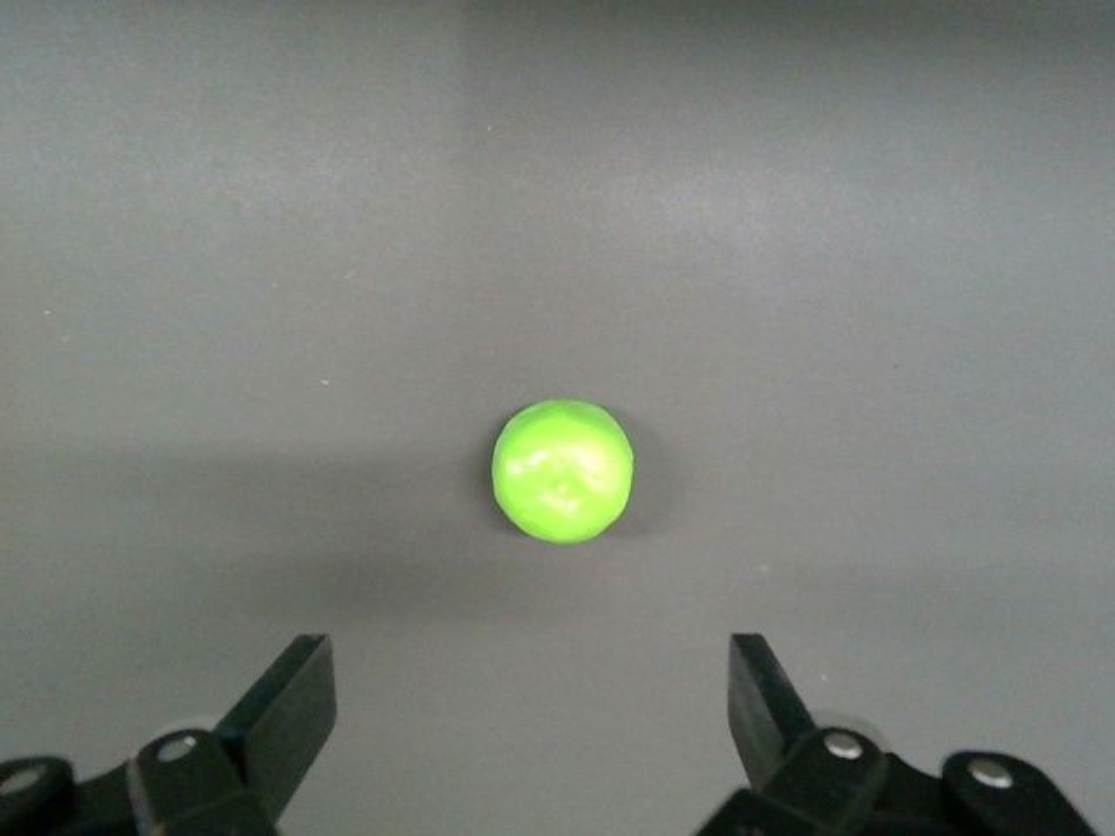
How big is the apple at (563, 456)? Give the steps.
Real size: about 7.7 cm
Endpoints: (563, 399), (563, 544)
Size in pixels = 544 - 399 = 145 px
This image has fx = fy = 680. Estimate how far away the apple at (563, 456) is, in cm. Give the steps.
Distance from the camera = focal length * real size / size in pixels = 680 * 7.7 / 145 = 36.1 cm
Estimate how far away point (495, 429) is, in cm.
40.5
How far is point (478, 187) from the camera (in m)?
0.379
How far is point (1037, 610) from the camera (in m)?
0.433
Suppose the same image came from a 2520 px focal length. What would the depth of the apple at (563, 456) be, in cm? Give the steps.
Distance from the camera = focal length * real size / size in pixels = 2520 * 7.7 / 145 = 133.8 cm
